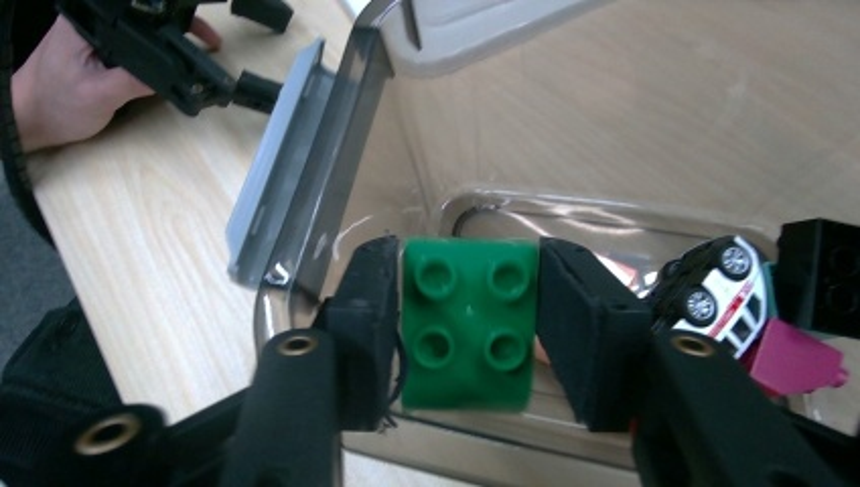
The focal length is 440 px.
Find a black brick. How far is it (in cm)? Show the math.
Location: (822, 274)
Edge pixels: (816, 220), (816, 329)
Apparent size = 329 - 220 = 109 px
True size ≈ 4.6 cm
Depth = focal length × true size / apparent size = 440 × 4.6 / 109 = 18.6 cm
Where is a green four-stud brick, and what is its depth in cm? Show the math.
Location: (467, 352)
Edge pixels: (465, 408), (471, 240)
Apparent size = √((471 - 465)² + (408 - 240)²) = 168 px
True size ≈ 3.9 cm
Depth = focal length × true size / apparent size = 440 × 3.9 / 168 = 10.2 cm
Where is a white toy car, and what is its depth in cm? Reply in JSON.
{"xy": [714, 291], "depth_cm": 18.5}
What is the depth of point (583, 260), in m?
0.092
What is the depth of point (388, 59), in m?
0.165
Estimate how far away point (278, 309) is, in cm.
11.5
